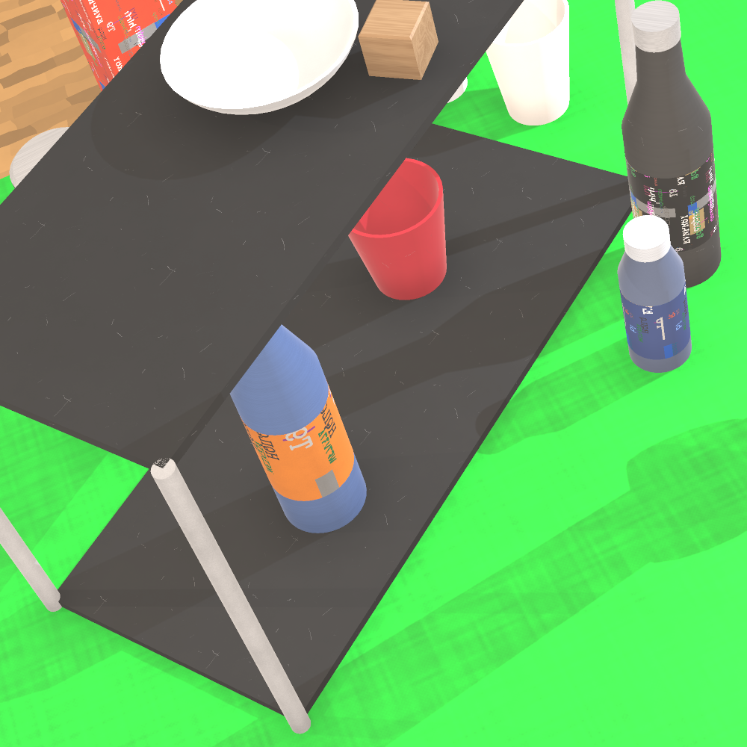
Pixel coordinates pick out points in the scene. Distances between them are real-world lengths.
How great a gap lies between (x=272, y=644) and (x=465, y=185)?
418mm

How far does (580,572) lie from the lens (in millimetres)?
1083

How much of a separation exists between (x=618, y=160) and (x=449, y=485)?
327mm

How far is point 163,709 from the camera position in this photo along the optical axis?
1.085 meters

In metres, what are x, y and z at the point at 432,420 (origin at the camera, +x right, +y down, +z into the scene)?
(0.041, 0.034, 1.175)

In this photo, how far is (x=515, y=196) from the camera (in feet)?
4.243

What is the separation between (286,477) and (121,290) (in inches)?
8.53

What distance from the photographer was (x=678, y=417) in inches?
44.95

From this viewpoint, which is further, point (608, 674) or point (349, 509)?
point (349, 509)

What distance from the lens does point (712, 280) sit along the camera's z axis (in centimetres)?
121.0

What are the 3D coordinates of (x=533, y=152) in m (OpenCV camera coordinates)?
(0.127, -0.176, 1.319)

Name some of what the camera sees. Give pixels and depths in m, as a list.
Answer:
- bottle (653, 296): 1.105 m

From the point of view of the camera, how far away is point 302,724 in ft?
3.433

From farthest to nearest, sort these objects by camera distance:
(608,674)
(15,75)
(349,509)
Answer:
(15,75) > (349,509) > (608,674)

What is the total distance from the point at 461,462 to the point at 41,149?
0.419 meters

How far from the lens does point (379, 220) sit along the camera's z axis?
1.258 meters

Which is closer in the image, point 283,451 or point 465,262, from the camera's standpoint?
point 283,451

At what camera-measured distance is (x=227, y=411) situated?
1220 millimetres
